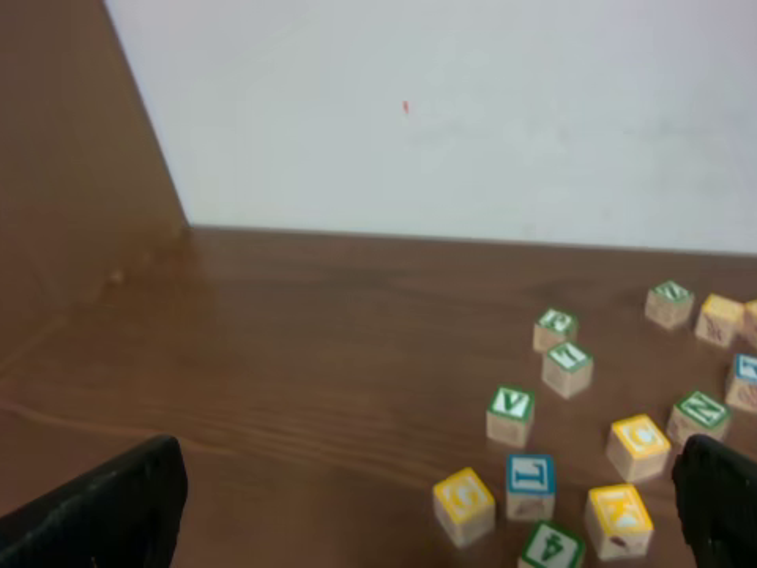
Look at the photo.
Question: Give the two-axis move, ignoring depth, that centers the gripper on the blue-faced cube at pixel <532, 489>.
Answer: right: 6.9 centimetres; down: 19.1 centimetres

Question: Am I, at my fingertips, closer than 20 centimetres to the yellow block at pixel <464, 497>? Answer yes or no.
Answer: no

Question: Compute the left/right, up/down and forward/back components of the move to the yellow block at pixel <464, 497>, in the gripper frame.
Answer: right: 2.6 centimetres; down: 19.5 centimetres; forward: 16.4 centimetres

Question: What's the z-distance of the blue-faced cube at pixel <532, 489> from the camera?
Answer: 32.8 centimetres

